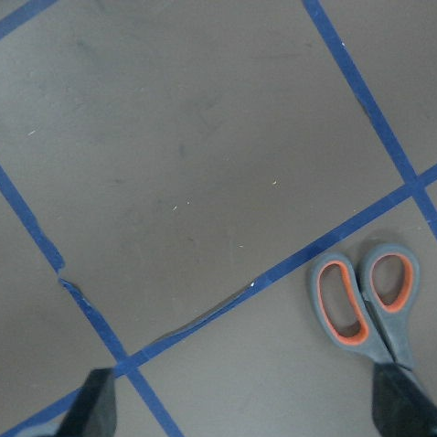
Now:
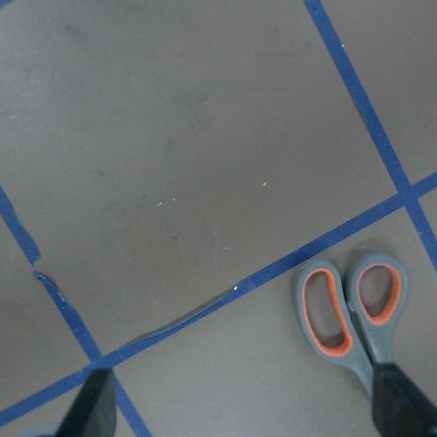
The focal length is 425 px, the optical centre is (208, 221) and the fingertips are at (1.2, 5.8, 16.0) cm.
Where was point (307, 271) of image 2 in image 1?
[321, 264]
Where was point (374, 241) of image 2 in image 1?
[384, 232]
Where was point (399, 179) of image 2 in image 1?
[405, 170]
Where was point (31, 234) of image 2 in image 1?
[55, 244]
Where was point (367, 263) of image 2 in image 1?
[379, 254]
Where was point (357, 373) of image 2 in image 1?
[375, 360]
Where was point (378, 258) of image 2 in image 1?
[390, 248]
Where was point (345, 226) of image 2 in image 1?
[355, 218]
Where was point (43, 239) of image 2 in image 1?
[66, 247]
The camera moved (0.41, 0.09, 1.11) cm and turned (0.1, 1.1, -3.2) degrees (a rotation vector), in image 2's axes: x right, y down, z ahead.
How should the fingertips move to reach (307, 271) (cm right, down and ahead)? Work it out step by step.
Same point in image 1: (321, 264)
Lens distortion: small
Corrected for the turn = (321, 264) rotated by (-0.1, -1.1, 3.2) degrees = (310, 271)
Shift in x = 310 - 307 = 3 px, too small to triangulate
Estimated depth ~ 27.6 cm
Right of the camera = (x - centre x) * depth / focal length = (307 - 208) * 27.6 / 425 = 6.4 cm
Down from the camera = (y - centre y) * depth / focal length = (271 - 221) * 27.6 / 425 = 3.2 cm
Offset = (right, down, depth) - fingertips = (6.4, 3.2, 27.6) - (1.2, 5.8, 16.0) = (5.2, -2.6, 11.6) cm
Between the fingers? no
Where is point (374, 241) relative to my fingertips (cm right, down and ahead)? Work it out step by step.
Same point in image 1: (384, 232)
Lens distortion: small
Corrected for the turn = (384, 232) rotated by (-0.1, -1.1, 3.2) degrees = (374, 242)
Shift in y = 242 - 241 = 1 px, too small to triangulate
Estimated depth ~ 28.8 cm
Right of the camera = (x - centre x) * depth / focal length = (374 - 208) * 28.8 / 425 = 11.2 cm
Down from the camera = (y - centre y) * depth / focal length = (241 - 221) * 28.8 / 425 = 1.4 cm
Offset = (right, down, depth) - fingertips = (11.2, 1.4, 28.8) - (1.2, 5.8, 16.0) = (10.0, -4.4, 12.8) cm
Between the fingers? no
